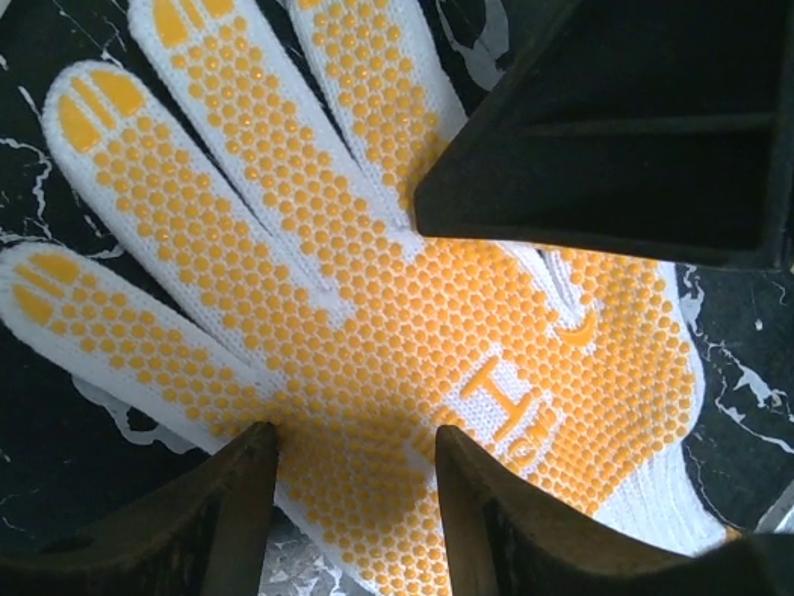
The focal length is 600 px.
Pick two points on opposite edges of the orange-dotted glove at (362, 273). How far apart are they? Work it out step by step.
True size ≈ 22.7 cm
Endpoints: (74, 66), (722, 531)
Apparent size = √((722 - 74)² + (531 - 66)²) = 798 px
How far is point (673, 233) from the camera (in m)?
0.108
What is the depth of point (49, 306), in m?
0.131
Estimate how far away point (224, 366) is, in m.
0.143
